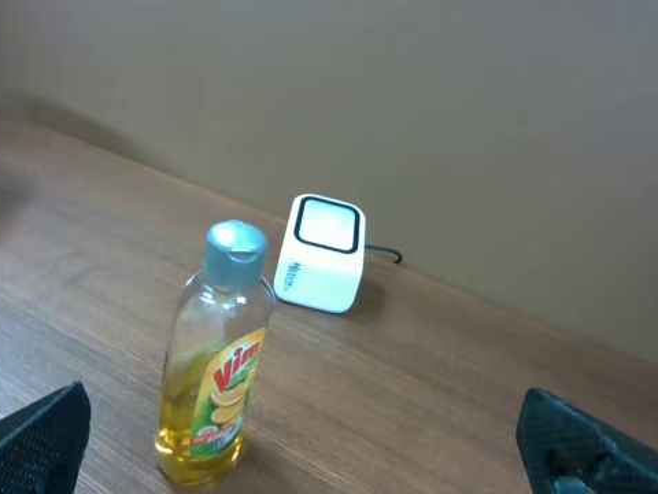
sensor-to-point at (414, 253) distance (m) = 0.636
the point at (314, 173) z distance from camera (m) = 0.649
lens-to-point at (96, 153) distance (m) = 0.739
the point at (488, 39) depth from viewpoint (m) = 0.520
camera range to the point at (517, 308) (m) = 0.612
